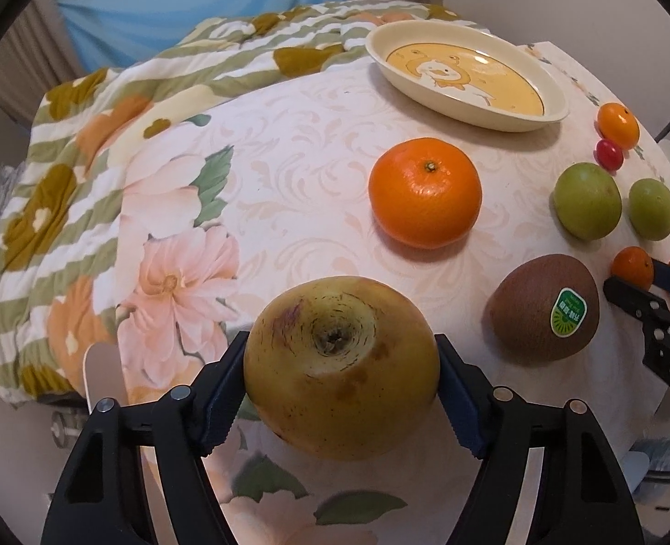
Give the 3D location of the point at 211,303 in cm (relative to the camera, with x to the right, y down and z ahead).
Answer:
(-6.9, 1.8, 14.7)

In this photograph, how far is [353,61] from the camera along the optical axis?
1.455ft

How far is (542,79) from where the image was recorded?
7.23 inches

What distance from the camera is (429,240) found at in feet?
0.412

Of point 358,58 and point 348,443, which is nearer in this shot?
point 348,443

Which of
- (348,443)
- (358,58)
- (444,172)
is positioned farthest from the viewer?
(358,58)

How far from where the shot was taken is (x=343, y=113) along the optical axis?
0.647 feet

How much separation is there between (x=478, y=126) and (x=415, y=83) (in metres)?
0.067

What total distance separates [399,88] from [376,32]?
0.088 meters

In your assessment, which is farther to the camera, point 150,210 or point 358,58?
point 358,58

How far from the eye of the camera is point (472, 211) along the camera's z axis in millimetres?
121

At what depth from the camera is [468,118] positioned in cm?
16.6

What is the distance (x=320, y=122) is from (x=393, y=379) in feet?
0.625

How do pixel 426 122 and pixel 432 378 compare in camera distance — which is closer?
pixel 432 378

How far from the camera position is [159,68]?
49.8cm

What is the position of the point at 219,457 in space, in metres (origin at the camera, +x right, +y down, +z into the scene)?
(-0.061, 0.097, 0.116)

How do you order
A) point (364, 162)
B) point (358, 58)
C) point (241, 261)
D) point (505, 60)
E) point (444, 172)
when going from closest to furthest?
point (444, 172) → point (241, 261) → point (364, 162) → point (505, 60) → point (358, 58)

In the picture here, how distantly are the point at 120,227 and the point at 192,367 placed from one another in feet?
0.421

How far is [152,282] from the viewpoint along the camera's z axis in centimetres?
15.4

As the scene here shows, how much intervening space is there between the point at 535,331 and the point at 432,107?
0.552 ft

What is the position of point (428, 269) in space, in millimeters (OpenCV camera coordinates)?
(50, -1, 145)

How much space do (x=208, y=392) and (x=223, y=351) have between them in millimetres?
69

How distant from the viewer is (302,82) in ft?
0.729
